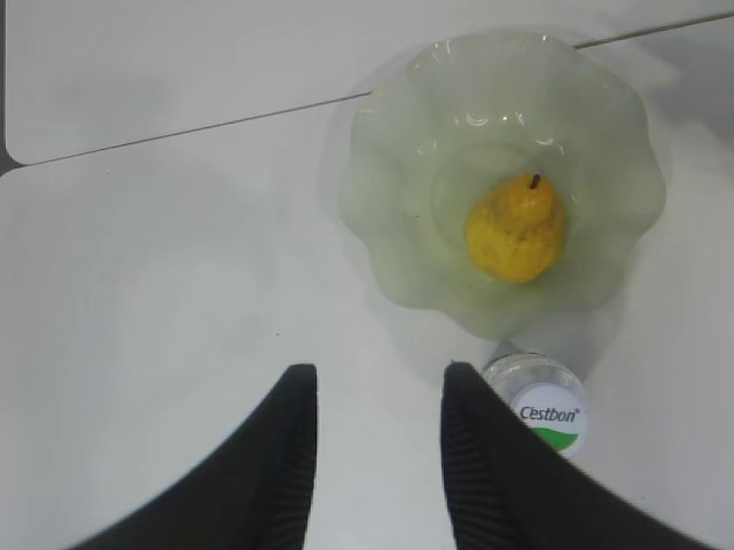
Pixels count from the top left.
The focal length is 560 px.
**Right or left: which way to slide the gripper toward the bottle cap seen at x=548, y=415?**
Easy: right.

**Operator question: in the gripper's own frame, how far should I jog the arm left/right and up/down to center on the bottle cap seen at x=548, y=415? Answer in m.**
Go 0.073 m to the right and 0.075 m down.

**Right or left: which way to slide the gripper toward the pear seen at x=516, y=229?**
Easy: right.

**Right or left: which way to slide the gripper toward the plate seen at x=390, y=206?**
Easy: right.

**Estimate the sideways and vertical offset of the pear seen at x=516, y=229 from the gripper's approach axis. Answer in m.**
The sideways and vertical offset from the gripper's axis to the pear seen at x=516, y=229 is 0.092 m to the right and 0.042 m down.

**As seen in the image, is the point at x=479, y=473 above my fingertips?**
No.

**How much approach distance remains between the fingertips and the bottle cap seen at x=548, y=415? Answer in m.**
0.097 m.

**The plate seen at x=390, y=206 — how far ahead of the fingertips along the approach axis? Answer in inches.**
Close to 12.5 in.

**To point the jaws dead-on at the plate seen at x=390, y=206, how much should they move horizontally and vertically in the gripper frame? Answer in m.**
Aligning the claw with the plate seen at x=390, y=206 in the gripper frame takes 0.014 m to the right and 0.047 m down.

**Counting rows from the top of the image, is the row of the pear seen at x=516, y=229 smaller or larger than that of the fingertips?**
The row number is smaller for the pear seen at x=516, y=229.

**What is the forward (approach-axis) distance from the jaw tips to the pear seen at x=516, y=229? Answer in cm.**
Close to 24.6 cm.

